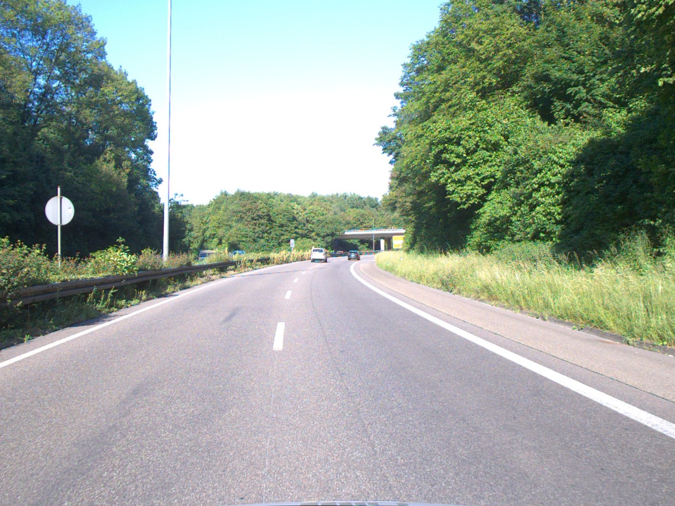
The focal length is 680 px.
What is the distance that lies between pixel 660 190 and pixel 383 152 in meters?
39.5

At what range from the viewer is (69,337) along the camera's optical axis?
1169cm

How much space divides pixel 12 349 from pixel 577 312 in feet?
38.7

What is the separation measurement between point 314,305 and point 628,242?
359 inches

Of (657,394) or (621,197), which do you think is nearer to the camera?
(657,394)

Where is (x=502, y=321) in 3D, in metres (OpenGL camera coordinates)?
(3.86, -1.53, -16.12)

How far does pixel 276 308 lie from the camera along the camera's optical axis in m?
18.7

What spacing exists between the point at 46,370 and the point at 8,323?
364cm

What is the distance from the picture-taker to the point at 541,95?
36312 millimetres

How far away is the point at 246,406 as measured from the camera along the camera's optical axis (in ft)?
22.0

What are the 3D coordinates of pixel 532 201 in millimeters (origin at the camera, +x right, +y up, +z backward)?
(8329, 2115, -29372)

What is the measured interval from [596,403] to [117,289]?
1465cm

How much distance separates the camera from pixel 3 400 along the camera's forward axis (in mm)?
6748

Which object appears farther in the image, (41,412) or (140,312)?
(140,312)

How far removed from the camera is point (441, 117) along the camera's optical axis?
42241 mm

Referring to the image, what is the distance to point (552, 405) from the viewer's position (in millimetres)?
7134

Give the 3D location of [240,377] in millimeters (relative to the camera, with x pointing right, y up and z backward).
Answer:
(-1185, -1447, -8273)

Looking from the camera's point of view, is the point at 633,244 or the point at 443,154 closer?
the point at 633,244

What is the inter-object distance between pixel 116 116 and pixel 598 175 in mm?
61263

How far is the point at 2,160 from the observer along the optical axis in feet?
155

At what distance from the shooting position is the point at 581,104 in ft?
111

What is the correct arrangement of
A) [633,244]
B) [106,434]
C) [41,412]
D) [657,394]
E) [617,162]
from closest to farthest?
[106,434], [41,412], [657,394], [633,244], [617,162]

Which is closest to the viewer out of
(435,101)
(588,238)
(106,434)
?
(106,434)
